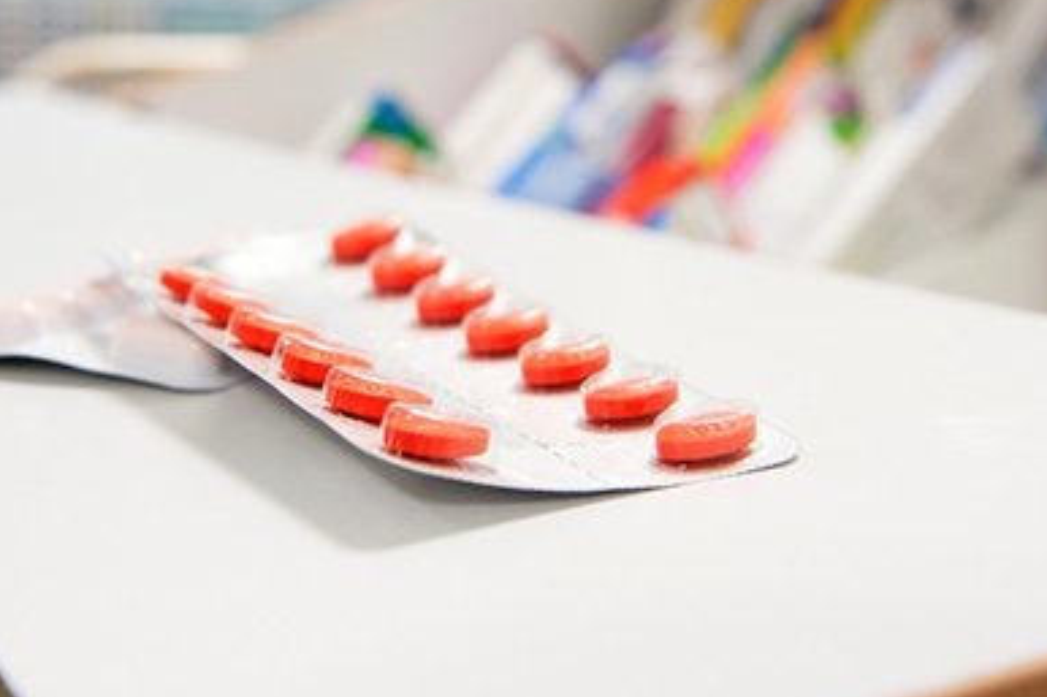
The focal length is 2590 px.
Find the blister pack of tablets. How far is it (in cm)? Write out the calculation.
Pixel: (454, 367)
Endpoints: (150, 275), (790, 459)
Apparent size = √((790 - 150)² + (459 - 275)²) = 666 px
Actual size ≈ 8.5 cm
Depth = focal length · actual size / apparent size = 2590 · 8.5 / 666 = 33.1 cm
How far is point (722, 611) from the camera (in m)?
0.279
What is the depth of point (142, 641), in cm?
27.5
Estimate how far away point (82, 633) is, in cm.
27.7
